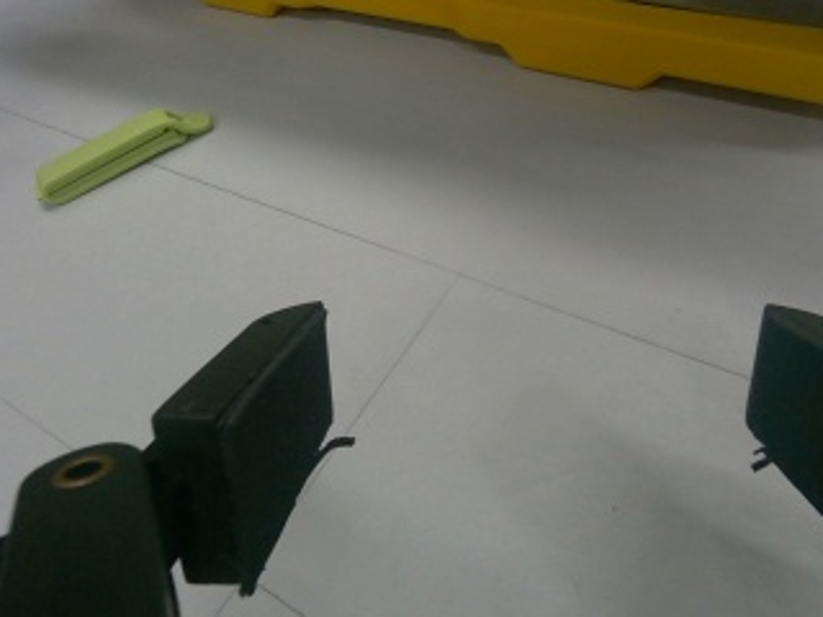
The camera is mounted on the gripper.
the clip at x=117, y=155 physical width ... 0.016 meters
